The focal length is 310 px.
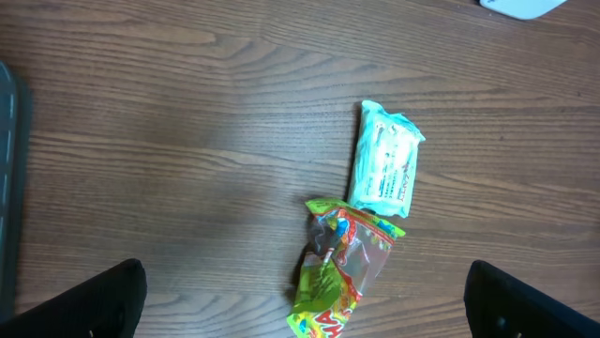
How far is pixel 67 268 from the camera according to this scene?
1.013ft

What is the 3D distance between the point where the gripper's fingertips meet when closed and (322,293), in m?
0.232

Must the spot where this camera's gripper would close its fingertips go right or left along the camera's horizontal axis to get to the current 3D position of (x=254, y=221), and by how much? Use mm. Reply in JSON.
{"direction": "left", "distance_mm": 52}

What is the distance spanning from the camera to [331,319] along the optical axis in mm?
308

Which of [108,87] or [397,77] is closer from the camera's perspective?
[108,87]

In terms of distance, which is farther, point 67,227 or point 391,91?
point 391,91

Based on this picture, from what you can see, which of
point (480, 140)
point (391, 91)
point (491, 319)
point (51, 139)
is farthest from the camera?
point (480, 140)

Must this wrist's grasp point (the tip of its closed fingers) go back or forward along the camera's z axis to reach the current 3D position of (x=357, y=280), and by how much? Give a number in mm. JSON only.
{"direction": "forward", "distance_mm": 214}

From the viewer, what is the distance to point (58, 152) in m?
0.301

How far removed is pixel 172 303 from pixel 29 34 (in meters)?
0.304

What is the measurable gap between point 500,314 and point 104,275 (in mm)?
102

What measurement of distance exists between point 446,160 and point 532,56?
18.6 centimetres

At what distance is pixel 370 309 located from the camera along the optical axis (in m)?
0.380

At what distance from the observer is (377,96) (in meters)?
0.364

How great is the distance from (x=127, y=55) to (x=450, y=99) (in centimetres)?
37.5

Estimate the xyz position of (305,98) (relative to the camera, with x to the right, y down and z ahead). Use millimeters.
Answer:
(4, -82, 346)

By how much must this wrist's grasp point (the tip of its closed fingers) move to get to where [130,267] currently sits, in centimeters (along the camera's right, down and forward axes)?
(-5.0, -0.5, -0.6)

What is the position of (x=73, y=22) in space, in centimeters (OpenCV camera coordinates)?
(-22.4, -14.5, 29.6)

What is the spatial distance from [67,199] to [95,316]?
0.295 meters

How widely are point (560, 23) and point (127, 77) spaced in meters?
0.548

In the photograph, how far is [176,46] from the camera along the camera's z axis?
316 mm

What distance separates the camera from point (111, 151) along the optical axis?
310 mm

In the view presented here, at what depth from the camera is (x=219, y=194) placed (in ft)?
1.098

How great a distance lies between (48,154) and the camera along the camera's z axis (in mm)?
299

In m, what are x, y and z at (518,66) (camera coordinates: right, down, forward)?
(0.289, -0.138, 0.400)

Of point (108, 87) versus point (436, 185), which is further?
point (436, 185)

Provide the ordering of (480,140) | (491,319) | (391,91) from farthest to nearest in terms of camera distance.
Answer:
(480,140), (391,91), (491,319)
